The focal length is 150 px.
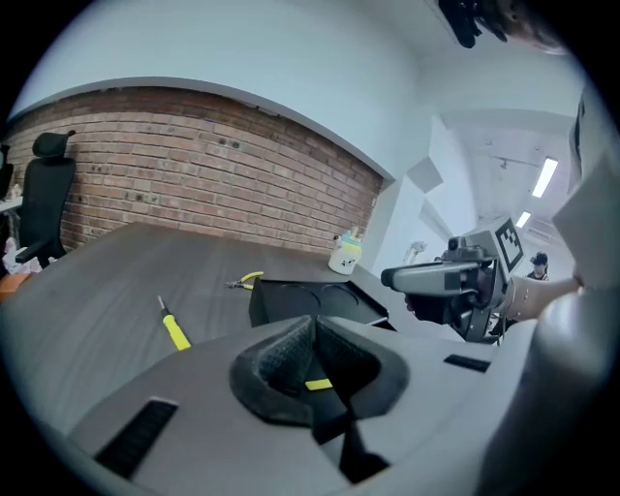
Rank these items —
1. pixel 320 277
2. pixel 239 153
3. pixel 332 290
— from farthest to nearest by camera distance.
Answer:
pixel 239 153
pixel 320 277
pixel 332 290

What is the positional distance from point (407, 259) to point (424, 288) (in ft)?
5.982

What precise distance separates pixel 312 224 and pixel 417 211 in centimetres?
95.0

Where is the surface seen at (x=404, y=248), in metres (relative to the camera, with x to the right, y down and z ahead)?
(0.838, 0.008, 1.168)

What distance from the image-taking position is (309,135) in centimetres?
71.6

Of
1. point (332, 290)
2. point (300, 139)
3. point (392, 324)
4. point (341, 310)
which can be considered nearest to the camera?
point (341, 310)

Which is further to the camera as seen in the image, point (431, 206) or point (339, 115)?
point (431, 206)

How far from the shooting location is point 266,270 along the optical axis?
453 mm

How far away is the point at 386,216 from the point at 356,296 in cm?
90.6

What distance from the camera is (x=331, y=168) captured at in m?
0.847

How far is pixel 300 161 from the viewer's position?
756 millimetres

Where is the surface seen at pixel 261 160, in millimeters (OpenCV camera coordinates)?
(-254, -452, 669)

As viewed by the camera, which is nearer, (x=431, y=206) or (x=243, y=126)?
(x=243, y=126)

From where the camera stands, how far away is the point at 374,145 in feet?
2.551

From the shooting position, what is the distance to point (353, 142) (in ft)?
2.339

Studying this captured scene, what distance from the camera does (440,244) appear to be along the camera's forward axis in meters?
2.182

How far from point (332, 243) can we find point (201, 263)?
2.762 ft

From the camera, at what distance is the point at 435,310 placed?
13.9 centimetres

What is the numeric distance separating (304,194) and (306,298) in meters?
0.711

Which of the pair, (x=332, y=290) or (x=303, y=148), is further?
(x=303, y=148)

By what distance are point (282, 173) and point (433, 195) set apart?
5.319ft

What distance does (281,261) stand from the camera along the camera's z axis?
22.09 inches

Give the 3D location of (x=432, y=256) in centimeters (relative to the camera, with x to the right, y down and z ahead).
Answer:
(215.8, 15.4, 213.6)
